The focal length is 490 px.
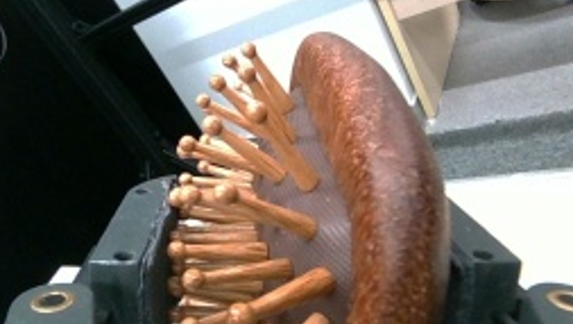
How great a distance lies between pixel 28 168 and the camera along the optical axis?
1322 millimetres

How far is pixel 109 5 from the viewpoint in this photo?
1.277 metres

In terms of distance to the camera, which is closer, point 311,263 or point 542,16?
point 311,263

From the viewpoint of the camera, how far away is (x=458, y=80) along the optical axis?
1.570 m

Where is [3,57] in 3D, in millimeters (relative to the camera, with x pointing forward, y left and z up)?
(1296, 782, 289)

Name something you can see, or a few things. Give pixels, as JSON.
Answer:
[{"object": "brush", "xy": [358, 254]}]

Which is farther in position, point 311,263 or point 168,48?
point 168,48

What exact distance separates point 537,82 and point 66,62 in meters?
1.279

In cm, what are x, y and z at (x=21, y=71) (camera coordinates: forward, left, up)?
(132.4, 74.5, 25.6)

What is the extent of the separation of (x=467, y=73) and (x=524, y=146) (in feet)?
1.349

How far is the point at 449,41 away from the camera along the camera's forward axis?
168.8 cm

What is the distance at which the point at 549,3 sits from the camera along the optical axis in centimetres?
164.6

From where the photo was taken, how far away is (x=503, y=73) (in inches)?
58.57

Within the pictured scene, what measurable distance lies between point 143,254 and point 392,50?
4.477 feet

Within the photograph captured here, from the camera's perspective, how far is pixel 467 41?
1.708m

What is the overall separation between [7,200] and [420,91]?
1.185 m

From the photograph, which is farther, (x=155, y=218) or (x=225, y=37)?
(x=225, y=37)

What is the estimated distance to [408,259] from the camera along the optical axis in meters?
0.062
